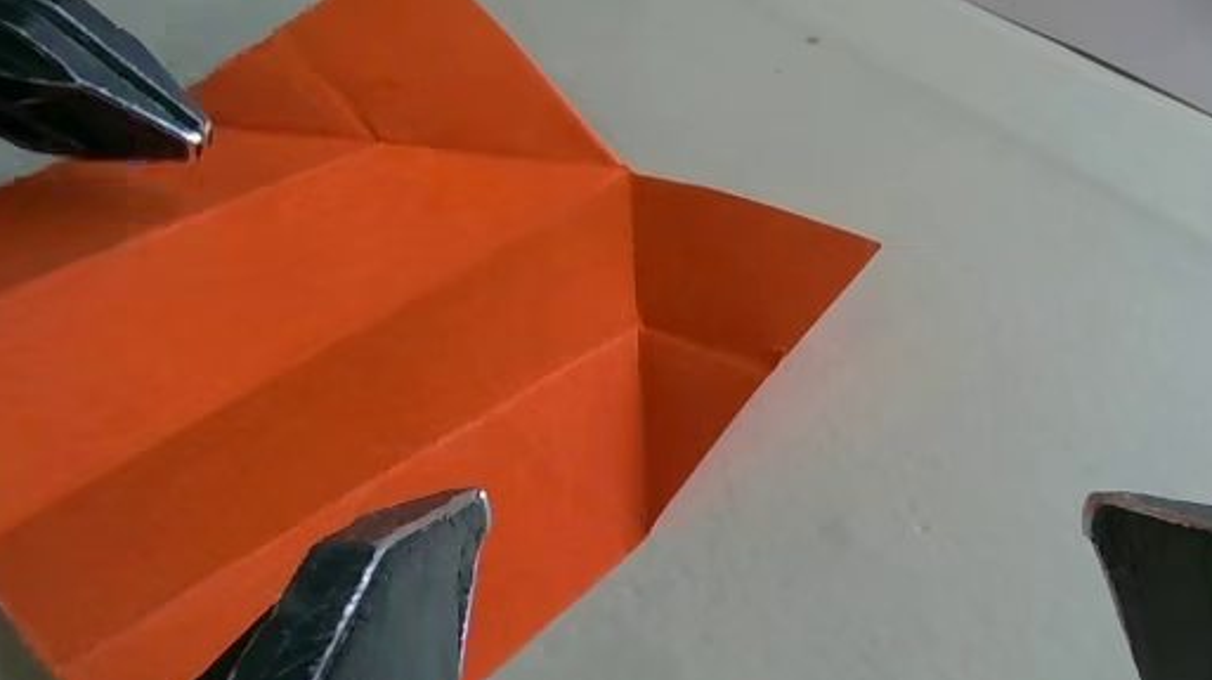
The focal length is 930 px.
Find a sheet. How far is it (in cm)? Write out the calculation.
Position in the image: (400, 317)
Endpoints: (9, 615), (601, 141)
Span in the image = √((601 − 9)² + (615 − 141)²) = 758 px
Actual span ≈ 14.3 cm
Depth = focal length × actual span ÷ span in the image = 930 × 14.3 ÷ 758 = 17.5 cm
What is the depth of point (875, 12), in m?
0.262
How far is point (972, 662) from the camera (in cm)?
14.2
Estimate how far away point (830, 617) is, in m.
0.145
